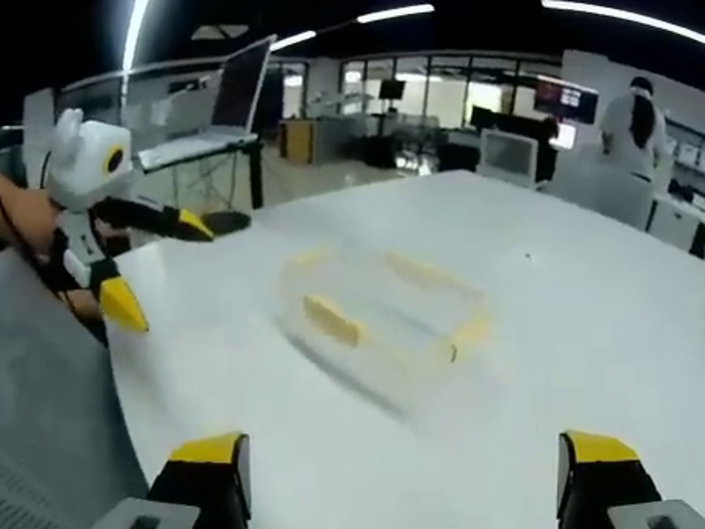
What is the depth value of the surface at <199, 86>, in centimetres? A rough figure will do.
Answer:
442 centimetres
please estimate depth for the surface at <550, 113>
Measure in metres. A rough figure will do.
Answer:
2.63 metres
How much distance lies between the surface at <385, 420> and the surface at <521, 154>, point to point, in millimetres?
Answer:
2319 millimetres
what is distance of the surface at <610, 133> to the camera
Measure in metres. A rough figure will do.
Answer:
1.84 metres
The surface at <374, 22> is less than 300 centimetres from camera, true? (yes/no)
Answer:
no
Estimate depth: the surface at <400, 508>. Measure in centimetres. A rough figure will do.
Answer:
17 centimetres
